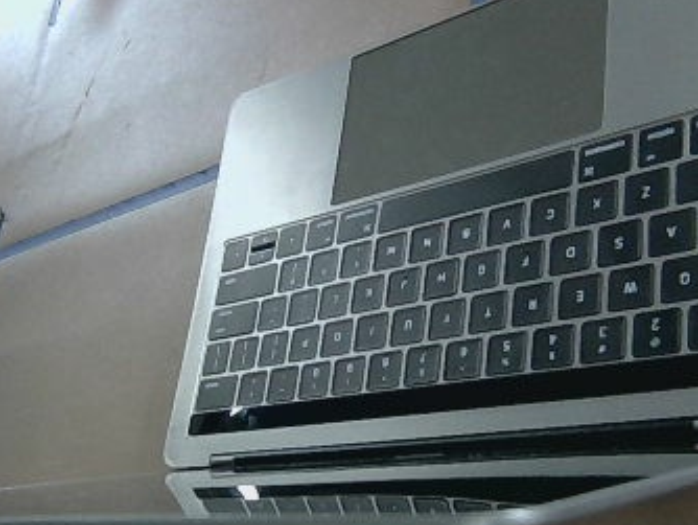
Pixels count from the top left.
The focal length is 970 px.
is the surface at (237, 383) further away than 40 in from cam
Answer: no
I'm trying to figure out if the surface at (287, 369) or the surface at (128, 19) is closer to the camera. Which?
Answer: Depth-wise, of the surface at (287, 369) and the surface at (128, 19), the nearer is the surface at (287, 369).
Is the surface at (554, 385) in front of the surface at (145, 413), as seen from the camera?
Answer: yes
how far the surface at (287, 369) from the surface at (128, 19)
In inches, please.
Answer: The real-world distance between the surface at (287, 369) and the surface at (128, 19) is approximately 14.2 in.
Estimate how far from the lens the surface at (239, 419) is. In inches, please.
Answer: Seen from the camera, the surface at (239, 419) lies at a depth of 17.2 in.
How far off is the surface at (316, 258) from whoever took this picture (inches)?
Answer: From the lens, the surface at (316, 258) is about 17.7 in away.
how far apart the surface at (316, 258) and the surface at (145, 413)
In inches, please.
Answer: From the surface at (316, 258) to the surface at (145, 413) it is 5.1 in.
